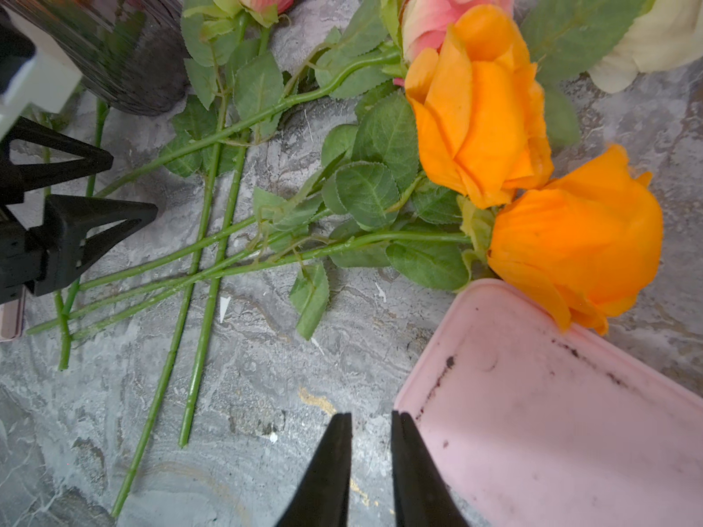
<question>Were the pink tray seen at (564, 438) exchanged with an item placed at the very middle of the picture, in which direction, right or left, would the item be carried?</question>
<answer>Right</answer>
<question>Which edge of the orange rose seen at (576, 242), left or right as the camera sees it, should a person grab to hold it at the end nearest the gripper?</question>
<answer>Left</answer>
